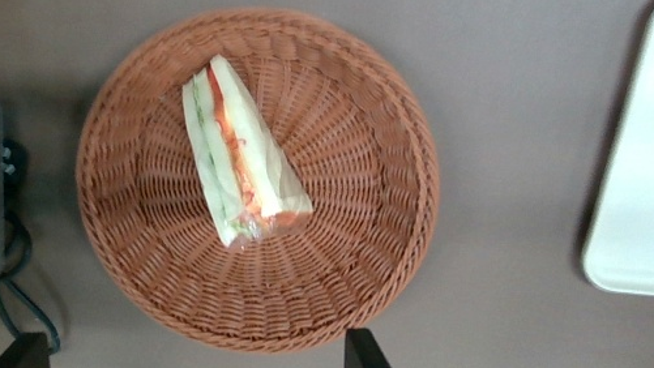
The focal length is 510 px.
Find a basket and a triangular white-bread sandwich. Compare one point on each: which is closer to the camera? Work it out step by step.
Basket: at (347, 124), depth ~ 42.7 cm
Triangular white-bread sandwich: at (255, 196), depth ~ 33.5 cm
Compare the depths: 33.5 < 42.7
Closer to the camera: triangular white-bread sandwich
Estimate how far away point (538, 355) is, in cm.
49.4
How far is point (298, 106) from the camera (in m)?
0.421
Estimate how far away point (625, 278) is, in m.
0.460
